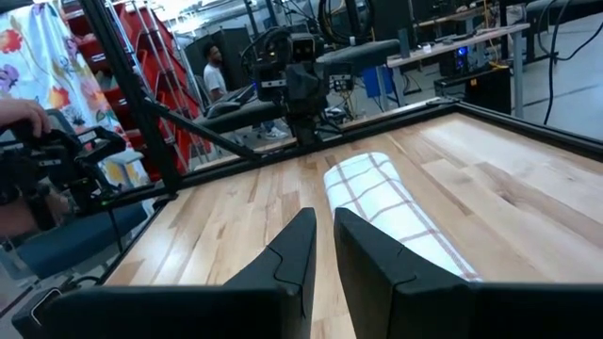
Between the surface at (430,250) and the towel at (386,212), the one more in the foreground is the surface at (430,250).
As the crow flies, the surface at (430,250) to the towel at (386,212) is 3 in.
The camera depth at the surface at (331,312) is 12 in.
From where the picture was taken, the surface at (279,202) is about 22 in away.
For the surface at (124,117) versus the surface at (283,80), the deeper object is the surface at (124,117).
Of the surface at (41,301) and the surface at (108,24), the one sitting further away is the surface at (108,24).
